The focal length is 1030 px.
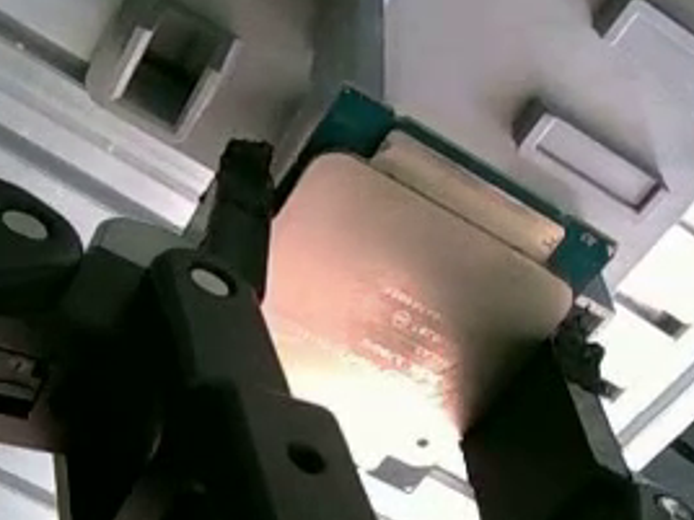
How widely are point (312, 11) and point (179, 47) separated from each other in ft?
0.16

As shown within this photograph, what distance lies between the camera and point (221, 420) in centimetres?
8.6

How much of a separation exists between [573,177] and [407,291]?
253mm

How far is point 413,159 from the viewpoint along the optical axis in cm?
13.6

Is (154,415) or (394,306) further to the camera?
(394,306)

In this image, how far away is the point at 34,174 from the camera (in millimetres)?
405

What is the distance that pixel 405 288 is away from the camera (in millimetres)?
141

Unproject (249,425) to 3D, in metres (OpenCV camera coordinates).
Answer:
(-0.008, 0.014, 0.085)

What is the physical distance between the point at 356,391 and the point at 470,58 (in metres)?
0.25

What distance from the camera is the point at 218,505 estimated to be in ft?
0.27

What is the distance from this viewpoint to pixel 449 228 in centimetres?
13.7

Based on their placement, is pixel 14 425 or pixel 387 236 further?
pixel 387 236

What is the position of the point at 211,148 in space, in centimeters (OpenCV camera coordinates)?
(-5.1, -4.1, 39.1)

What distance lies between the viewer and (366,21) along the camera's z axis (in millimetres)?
316

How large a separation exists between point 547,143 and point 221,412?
0.31 m

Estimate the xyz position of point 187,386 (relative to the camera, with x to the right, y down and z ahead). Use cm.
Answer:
(-1.4, 1.1, 9.0)

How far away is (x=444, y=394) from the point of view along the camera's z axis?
0.15 metres

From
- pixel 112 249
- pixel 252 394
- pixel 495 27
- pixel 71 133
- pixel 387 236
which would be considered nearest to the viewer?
pixel 252 394

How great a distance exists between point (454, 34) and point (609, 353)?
0.517ft

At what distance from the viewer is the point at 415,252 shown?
0.455 ft

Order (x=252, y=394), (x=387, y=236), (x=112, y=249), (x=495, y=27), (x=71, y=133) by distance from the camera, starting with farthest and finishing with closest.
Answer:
(x=71, y=133) > (x=495, y=27) > (x=387, y=236) > (x=112, y=249) > (x=252, y=394)

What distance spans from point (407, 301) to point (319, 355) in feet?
0.05

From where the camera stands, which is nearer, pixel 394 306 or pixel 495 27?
pixel 394 306
